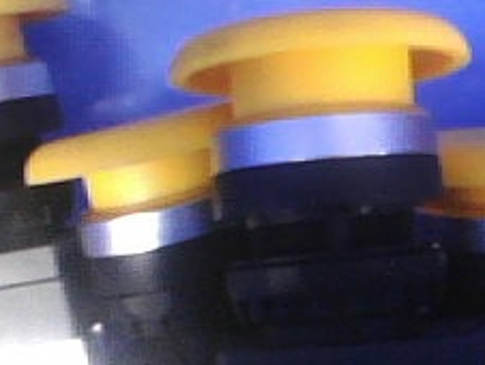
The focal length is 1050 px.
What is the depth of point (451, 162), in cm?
14.4
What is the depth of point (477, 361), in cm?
12.4
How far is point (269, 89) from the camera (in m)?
0.13
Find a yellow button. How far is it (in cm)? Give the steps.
Location: (310, 61)
Endpoints: (170, 75), (469, 50)
Apparent size = √((469 − 170)² + (75 − 50)²) = 300 px
Actual size ≈ 3.7 cm
Distance from the camera = focal length × actual size / apparent size = 1050 × 3.7 / 300 = 12.9 cm
